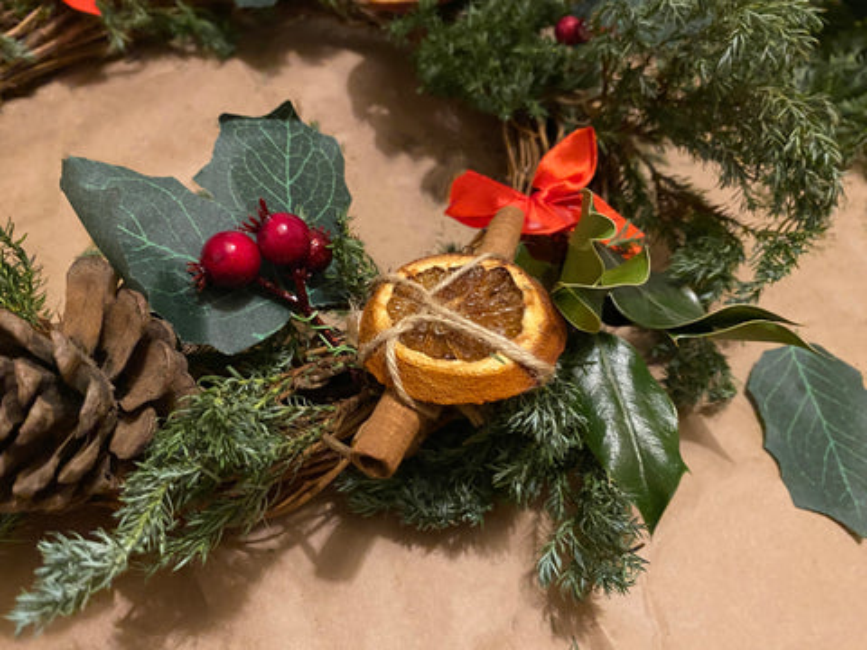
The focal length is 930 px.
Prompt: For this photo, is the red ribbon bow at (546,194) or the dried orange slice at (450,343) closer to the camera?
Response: dried orange slice

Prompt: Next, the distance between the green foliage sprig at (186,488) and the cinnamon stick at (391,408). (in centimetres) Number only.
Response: 5.8

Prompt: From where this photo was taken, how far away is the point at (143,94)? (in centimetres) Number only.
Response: 37.3

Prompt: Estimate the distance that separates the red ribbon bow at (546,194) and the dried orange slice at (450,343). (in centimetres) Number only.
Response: 8.8

